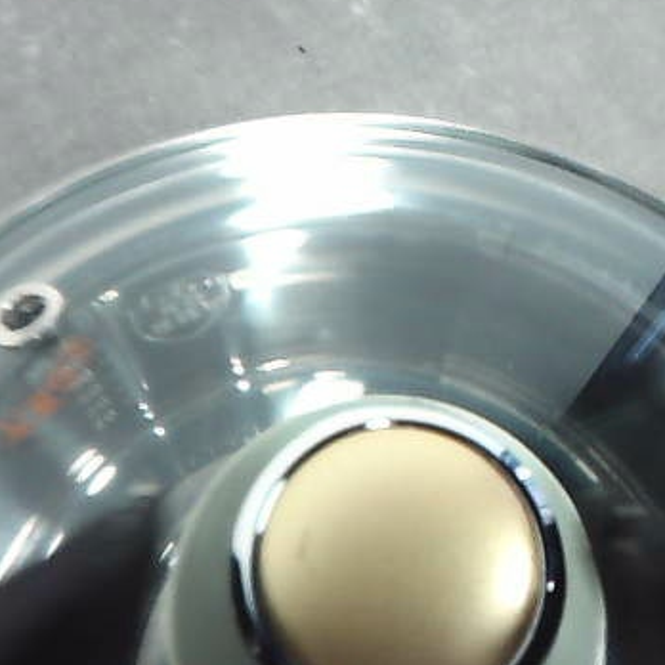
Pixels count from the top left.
1. Distance from the end of the fingers to the knob at column 402, row 578, please. Reply in plain English.
Something like 2.1 in.
